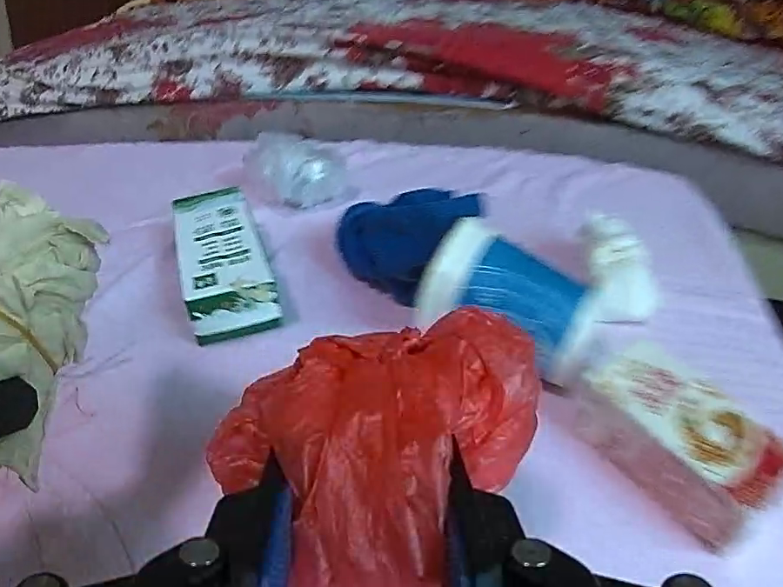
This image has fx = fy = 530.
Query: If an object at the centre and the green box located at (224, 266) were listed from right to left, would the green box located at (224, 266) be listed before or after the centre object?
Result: after
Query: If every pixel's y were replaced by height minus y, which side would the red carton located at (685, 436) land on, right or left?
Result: right
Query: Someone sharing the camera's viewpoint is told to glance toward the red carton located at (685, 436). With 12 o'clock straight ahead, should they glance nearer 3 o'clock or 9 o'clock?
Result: 3 o'clock
